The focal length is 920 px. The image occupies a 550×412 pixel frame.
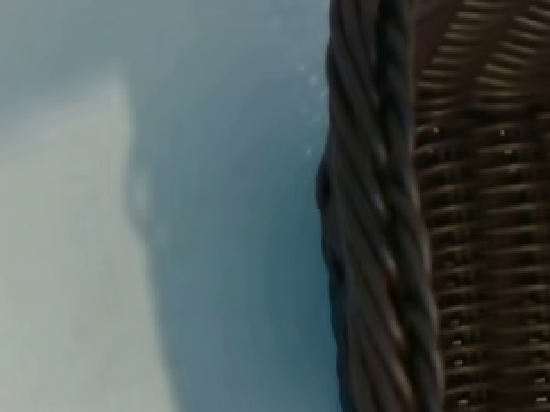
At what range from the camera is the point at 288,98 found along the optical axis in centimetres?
31.7

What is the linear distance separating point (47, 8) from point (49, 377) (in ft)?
0.381

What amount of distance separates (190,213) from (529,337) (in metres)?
0.125

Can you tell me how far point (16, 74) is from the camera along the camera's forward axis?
11.33 inches

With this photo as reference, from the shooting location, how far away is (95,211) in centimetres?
29.0

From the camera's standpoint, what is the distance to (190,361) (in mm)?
294

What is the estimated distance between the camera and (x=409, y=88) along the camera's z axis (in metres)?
0.224

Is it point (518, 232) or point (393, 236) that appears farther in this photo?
point (518, 232)

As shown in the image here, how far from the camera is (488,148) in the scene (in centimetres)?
32.4

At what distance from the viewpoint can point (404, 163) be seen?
0.222m

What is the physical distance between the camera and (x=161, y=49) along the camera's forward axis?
30.5cm

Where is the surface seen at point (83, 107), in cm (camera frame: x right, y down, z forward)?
(-6.1, -3.1, 29.3)

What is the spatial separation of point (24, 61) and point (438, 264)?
15.1cm

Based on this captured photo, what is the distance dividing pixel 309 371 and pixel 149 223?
0.073 meters

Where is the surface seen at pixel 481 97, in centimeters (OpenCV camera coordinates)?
(6.9, -3.6, 32.1)

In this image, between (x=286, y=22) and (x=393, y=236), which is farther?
(x=286, y=22)

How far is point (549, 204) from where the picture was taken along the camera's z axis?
33.0 centimetres

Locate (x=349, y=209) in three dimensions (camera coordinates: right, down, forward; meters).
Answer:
(0.018, 0.001, 0.226)

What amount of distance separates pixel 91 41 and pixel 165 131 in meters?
0.036

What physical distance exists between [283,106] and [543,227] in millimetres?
100
